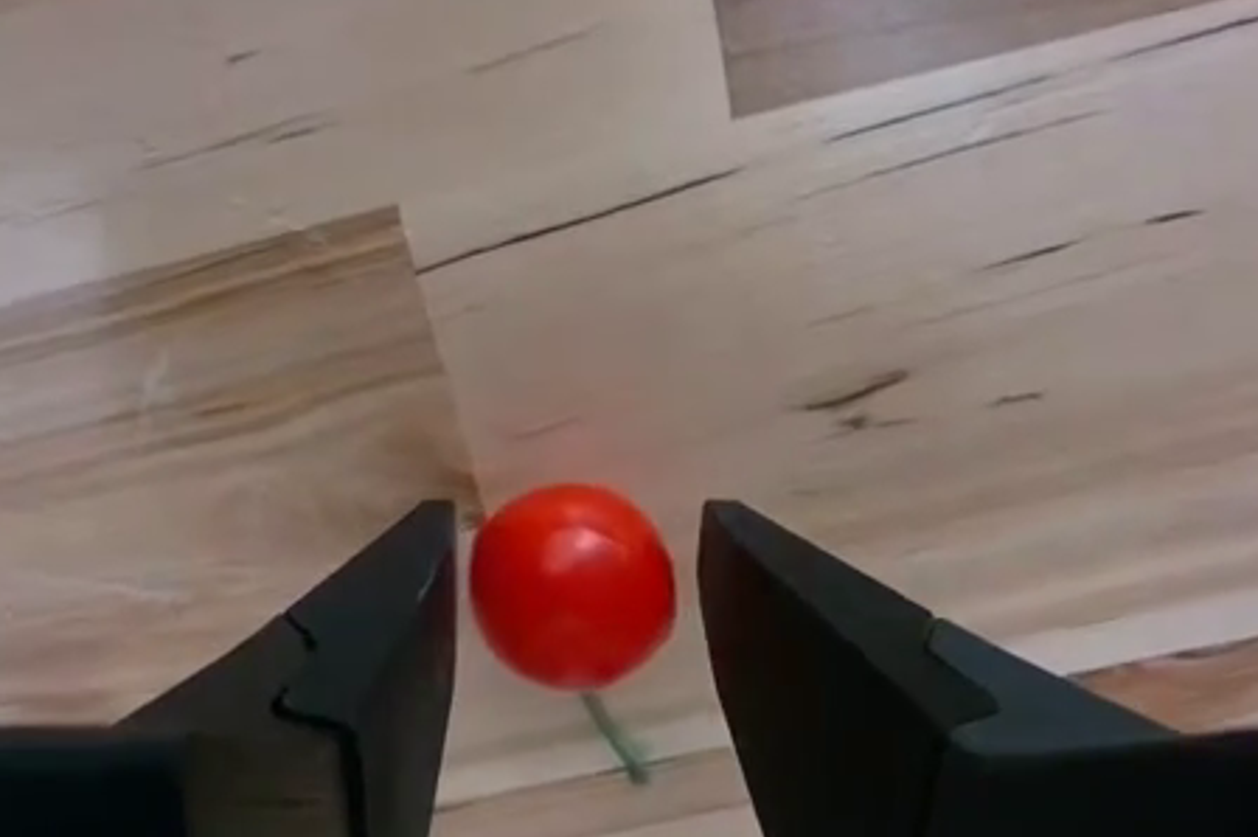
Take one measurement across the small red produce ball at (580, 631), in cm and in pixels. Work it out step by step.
Actual size ≈ 2.3 cm
Edge pixels: (536, 681), (661, 541)
Size in pixels = sqrt((661 - 536)^2 + (681 - 541)^2) = 188 px
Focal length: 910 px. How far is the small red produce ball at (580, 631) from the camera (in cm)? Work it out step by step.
Depth = focal length * actual size / size in pixels = 910 * 2.3 / 188 = 11.1 cm
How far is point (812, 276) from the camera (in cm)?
11.4
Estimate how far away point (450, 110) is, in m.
0.11
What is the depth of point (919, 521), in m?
0.13
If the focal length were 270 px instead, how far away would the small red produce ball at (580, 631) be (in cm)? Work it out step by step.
Depth = focal length * actual size / size in pixels = 270 * 2.3 / 188 = 3.3 cm
